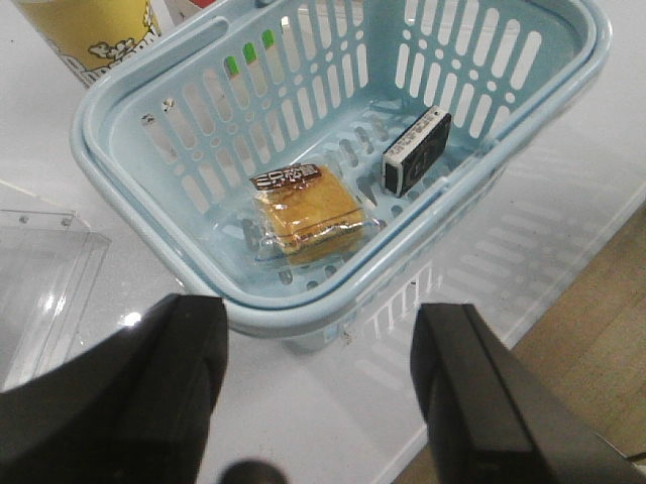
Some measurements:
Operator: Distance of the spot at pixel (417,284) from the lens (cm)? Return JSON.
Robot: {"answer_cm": 43.8}
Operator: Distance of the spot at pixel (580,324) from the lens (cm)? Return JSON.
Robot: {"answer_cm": 119.5}
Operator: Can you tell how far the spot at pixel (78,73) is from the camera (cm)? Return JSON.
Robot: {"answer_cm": 48.5}
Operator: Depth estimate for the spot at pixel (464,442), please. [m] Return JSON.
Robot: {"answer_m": 0.074}
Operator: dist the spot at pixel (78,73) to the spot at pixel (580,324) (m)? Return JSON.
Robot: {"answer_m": 1.178}
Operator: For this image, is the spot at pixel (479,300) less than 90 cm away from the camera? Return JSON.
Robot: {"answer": true}
